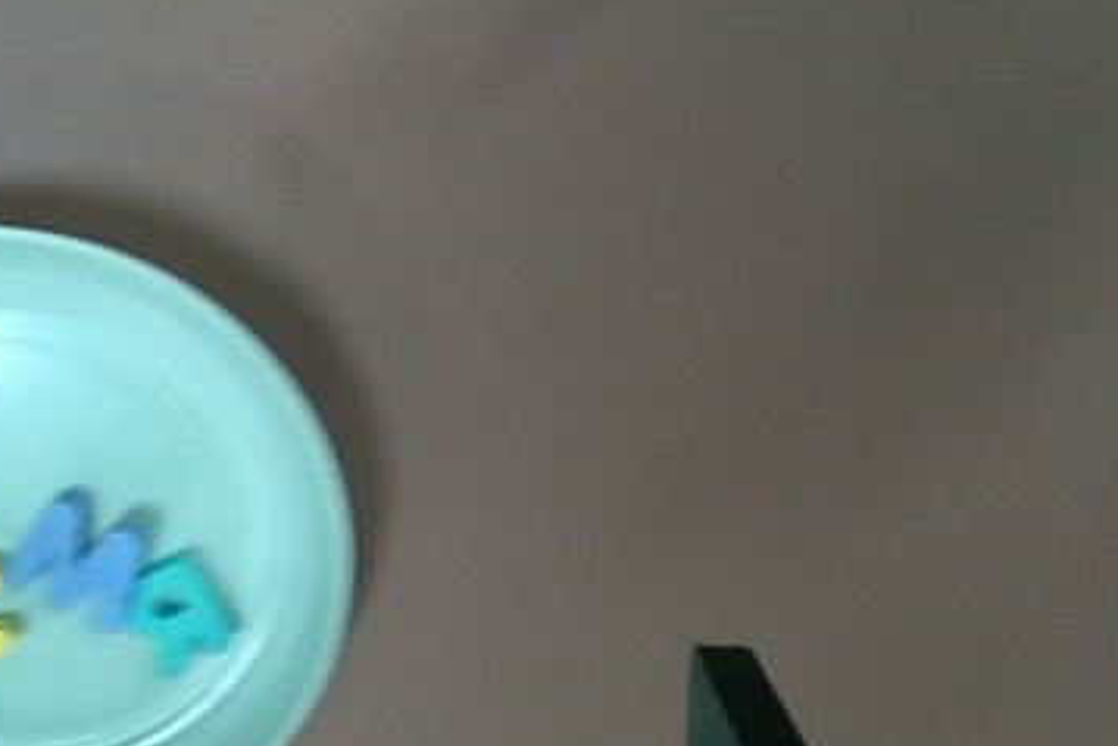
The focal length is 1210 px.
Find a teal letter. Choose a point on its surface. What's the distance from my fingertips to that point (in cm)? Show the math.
Where the fingertips would meet: pixel (336, 704), depth ≈ 16.4 cm
Teal letter: pixel (176, 607), depth ≈ 36.5 cm
Ahead = object depth - fingertip depth = 36.5 - 16.4 = 20.1 cm
Right of the fingertips ≈ -6.1 cm
Down from the fingertips ≈ 4.6 cm
Distance = √(ahead² + right² + down²) = √(20.1² + (-6.1)² + 4.6²) = 21.5 cm
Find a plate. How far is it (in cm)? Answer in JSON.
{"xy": [17, 407], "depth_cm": 35.1}
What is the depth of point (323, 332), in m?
0.358
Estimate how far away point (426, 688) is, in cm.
38.8
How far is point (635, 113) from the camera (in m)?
0.353
